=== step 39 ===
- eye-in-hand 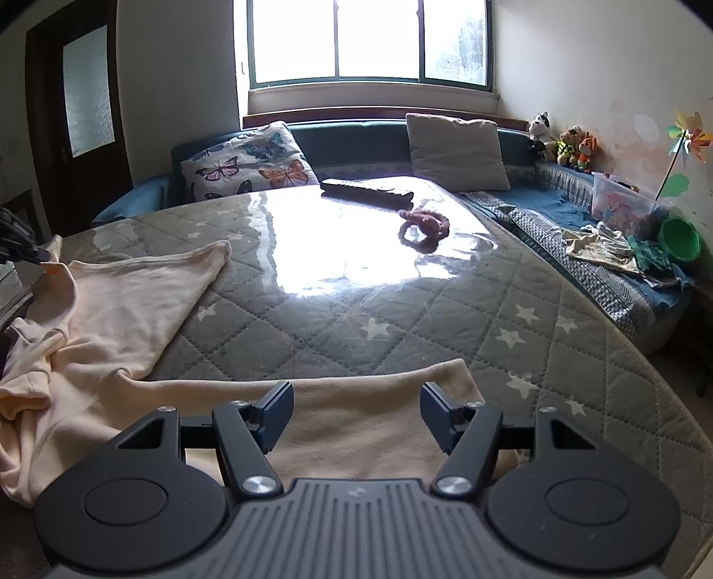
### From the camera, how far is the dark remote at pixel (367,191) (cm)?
51.6 centimetres.

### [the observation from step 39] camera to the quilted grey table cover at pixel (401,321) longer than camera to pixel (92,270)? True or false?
False.

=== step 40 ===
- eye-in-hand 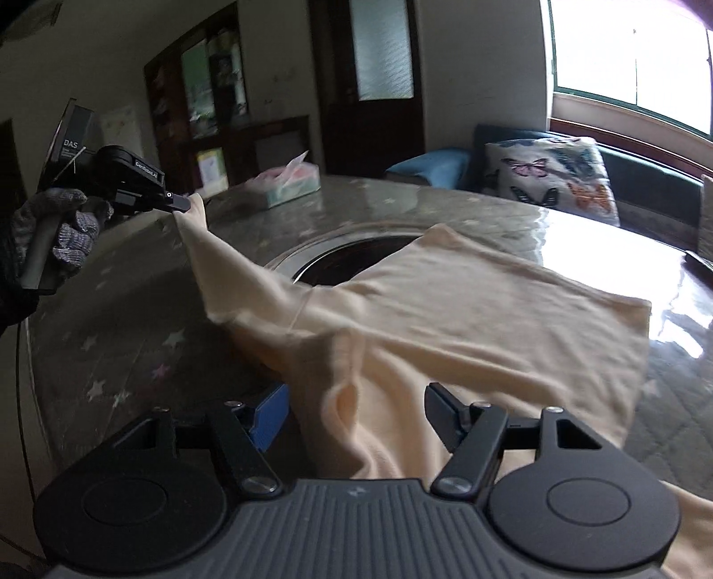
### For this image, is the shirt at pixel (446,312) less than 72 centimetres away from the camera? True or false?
True.

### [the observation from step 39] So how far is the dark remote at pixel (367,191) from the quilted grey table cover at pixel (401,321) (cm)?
32.9 centimetres.

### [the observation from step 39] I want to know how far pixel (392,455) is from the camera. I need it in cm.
15.9 centimetres.

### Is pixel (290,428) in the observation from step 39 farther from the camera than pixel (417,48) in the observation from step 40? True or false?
False.

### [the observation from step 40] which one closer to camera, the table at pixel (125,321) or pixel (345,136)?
The table at pixel (125,321).

